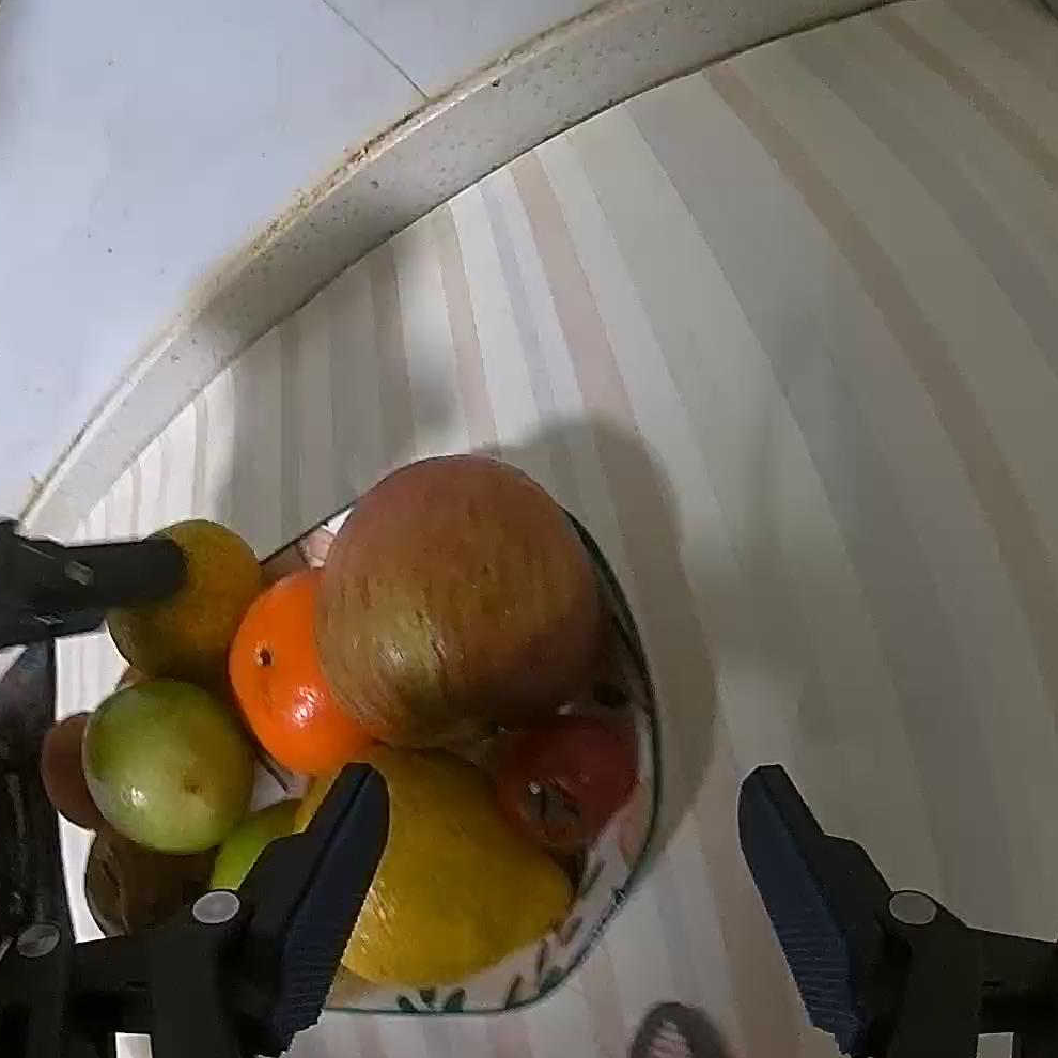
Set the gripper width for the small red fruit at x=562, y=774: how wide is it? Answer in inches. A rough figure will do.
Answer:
approx. 1 in
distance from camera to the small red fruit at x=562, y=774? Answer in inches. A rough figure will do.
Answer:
approx. 6 in
